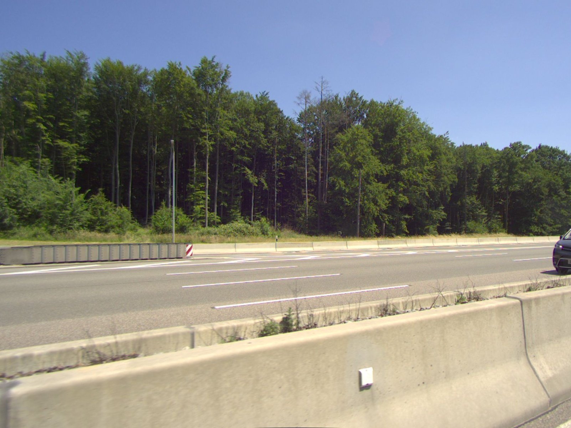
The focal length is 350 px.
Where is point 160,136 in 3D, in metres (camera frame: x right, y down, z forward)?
(-23.07, -13.83, 66.23)

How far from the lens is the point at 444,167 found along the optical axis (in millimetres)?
72464

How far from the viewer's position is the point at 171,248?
69.6 ft

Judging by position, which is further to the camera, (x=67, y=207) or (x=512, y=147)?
(x=512, y=147)

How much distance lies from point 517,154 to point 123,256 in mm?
83186

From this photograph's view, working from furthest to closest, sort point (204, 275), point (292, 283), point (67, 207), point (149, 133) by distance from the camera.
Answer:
point (149, 133) → point (67, 207) → point (204, 275) → point (292, 283)

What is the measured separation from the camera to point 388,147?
213 ft

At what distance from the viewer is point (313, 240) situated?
105ft

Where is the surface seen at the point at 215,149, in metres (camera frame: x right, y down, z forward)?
(-12.94, -11.57, 65.93)

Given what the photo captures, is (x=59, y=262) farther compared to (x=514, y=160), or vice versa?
(x=514, y=160)

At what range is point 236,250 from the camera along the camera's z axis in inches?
1143

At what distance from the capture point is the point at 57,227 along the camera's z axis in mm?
37933

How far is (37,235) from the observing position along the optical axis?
122ft

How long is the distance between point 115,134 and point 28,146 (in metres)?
13.1

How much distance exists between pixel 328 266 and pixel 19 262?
15219 millimetres

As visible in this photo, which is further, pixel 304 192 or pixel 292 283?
pixel 304 192

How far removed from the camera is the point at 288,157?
79745mm

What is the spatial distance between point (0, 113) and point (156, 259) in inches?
2258

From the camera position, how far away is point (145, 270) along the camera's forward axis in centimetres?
1479

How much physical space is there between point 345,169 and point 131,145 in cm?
4026

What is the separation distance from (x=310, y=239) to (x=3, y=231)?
31.3m

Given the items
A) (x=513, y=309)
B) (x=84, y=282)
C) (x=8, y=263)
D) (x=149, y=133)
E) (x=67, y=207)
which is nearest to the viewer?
(x=513, y=309)

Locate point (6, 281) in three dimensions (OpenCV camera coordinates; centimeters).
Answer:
(-928, 215, 1206)
